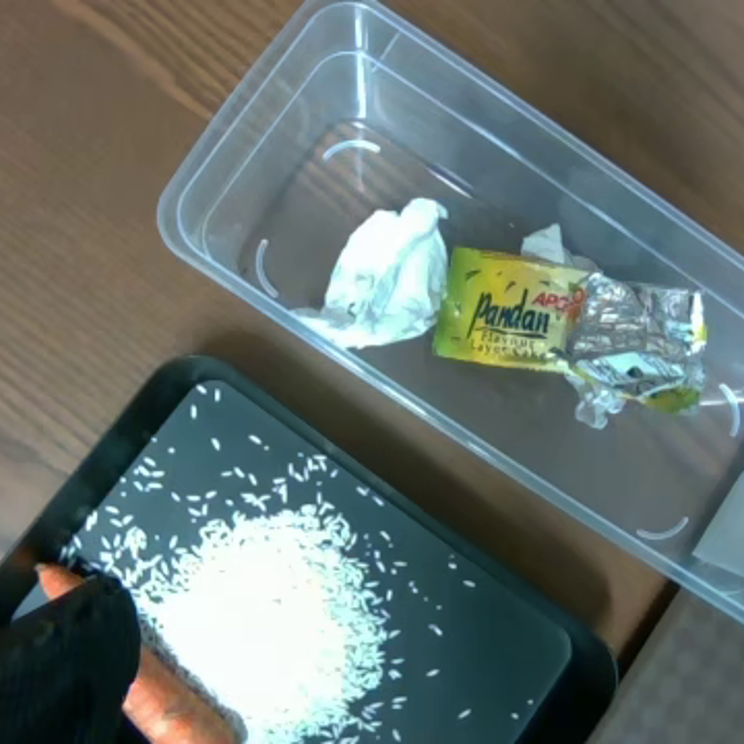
Distance from the fingertips to the white tissue at (387, 277): 24.5 cm.
